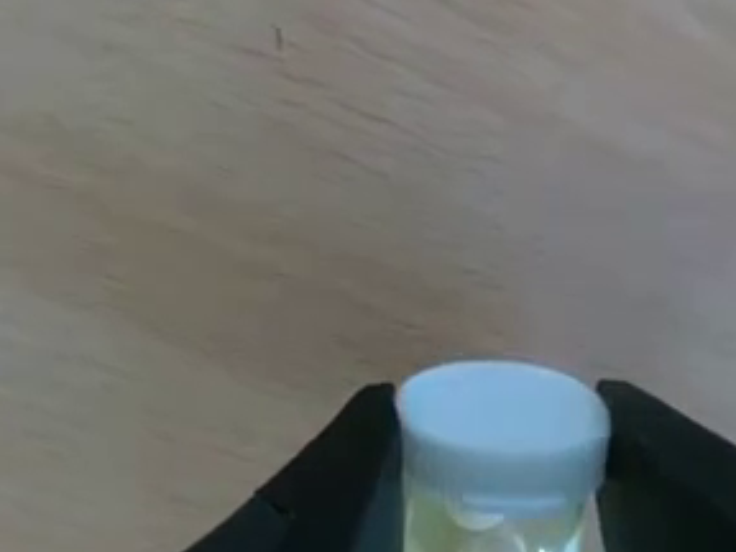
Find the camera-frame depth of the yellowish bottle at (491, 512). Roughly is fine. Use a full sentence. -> Measured from the camera, the yellowish bottle at (491, 512) is 97 millimetres away.
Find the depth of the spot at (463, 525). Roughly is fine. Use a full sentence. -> Measured from the camera, the spot at (463, 525) is 98 millimetres away.
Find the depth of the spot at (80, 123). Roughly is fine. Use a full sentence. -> Measured from the camera, the spot at (80, 123) is 105 millimetres away.
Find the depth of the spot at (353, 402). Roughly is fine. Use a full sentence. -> Measured from the camera, the spot at (353, 402) is 95 millimetres away.
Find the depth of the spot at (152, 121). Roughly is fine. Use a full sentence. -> Measured from the camera, the spot at (152, 121) is 104 millimetres away.
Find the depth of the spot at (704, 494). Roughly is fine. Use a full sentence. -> Measured from the camera, the spot at (704, 494) is 71 millimetres away.
